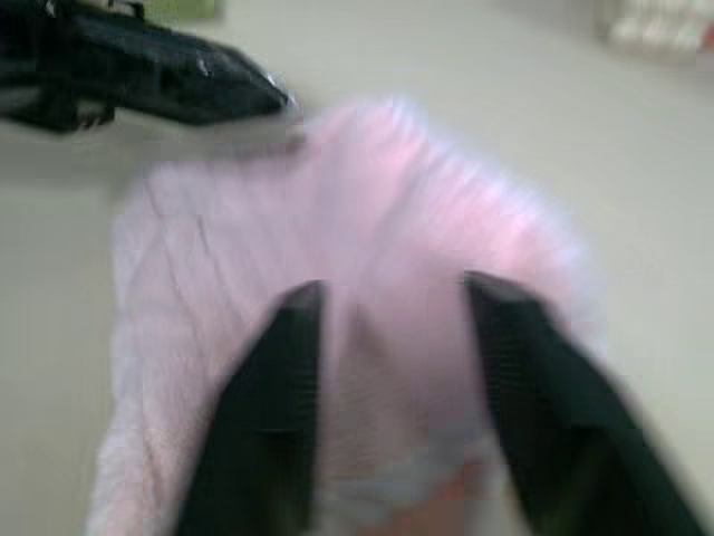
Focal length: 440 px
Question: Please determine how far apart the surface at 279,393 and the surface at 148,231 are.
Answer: That's roughly 105 mm.

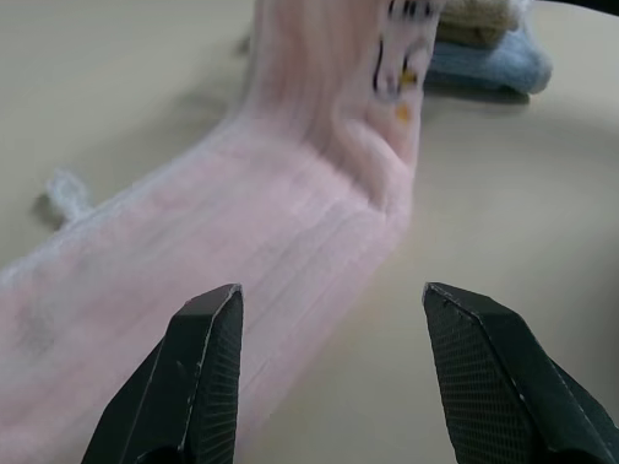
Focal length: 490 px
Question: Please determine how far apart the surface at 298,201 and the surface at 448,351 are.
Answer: That's roughly 142 mm.

